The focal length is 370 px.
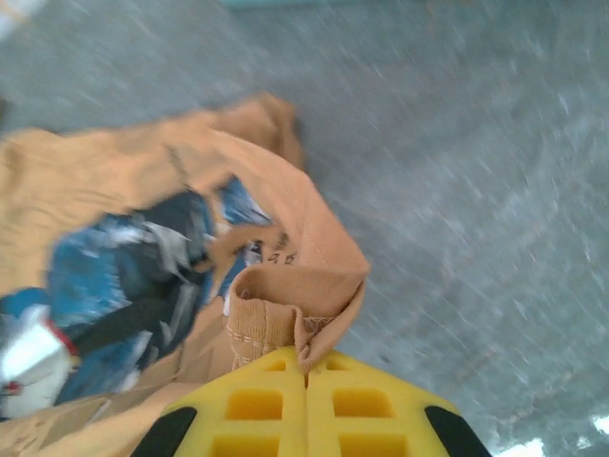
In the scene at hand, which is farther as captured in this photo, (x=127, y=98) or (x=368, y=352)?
(x=127, y=98)

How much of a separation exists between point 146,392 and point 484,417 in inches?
9.53

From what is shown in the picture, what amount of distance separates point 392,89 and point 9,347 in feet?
1.246

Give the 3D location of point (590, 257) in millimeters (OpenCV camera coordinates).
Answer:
(175, 20, 228)

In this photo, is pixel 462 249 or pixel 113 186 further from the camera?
pixel 113 186

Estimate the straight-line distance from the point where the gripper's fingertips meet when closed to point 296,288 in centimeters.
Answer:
2.0

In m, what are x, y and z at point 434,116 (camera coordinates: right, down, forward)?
(0.090, -0.077, 0.264)

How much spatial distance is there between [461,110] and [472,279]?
11.7cm

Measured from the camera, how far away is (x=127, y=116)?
0.345m

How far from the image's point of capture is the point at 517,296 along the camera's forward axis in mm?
238

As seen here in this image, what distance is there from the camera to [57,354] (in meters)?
0.303

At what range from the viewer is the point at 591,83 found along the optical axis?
0.780 ft

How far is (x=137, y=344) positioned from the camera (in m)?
0.290

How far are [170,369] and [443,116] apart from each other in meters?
0.276

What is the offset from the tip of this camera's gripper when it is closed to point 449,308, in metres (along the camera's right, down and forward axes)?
(0.094, 0.021, 0.155)

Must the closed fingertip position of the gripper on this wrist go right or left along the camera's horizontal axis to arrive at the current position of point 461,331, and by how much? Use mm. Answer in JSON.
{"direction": "right", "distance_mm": 101}

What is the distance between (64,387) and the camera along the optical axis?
0.300 m

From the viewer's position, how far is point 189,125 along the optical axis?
0.311 meters

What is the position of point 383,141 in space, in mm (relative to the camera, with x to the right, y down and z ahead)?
(55, -62, 273)

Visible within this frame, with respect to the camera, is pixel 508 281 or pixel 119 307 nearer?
pixel 508 281

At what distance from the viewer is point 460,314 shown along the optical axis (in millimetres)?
246

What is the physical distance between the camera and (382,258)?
10.42 inches

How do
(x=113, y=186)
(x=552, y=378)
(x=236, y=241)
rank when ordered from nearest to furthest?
(x=552, y=378) < (x=236, y=241) < (x=113, y=186)

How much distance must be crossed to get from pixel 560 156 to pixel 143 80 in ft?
1.135

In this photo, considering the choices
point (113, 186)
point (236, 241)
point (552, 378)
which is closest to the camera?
point (552, 378)

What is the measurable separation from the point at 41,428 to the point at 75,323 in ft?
0.271

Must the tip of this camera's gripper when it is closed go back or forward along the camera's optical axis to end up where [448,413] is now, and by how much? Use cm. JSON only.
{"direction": "back", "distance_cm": 3.2}
